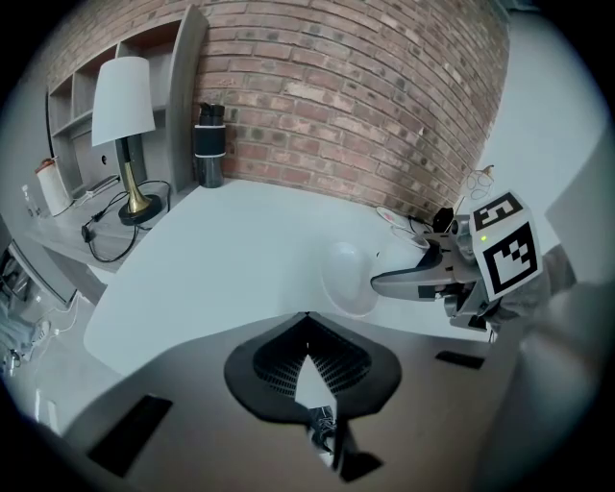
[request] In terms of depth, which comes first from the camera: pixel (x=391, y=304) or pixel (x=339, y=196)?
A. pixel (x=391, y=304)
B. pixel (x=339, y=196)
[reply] A.
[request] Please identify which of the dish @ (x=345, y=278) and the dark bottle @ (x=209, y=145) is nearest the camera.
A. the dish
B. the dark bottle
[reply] A.
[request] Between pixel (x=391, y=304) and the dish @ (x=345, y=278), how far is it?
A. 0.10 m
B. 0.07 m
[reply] A.
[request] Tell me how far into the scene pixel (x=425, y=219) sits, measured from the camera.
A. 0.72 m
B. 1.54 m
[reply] A.
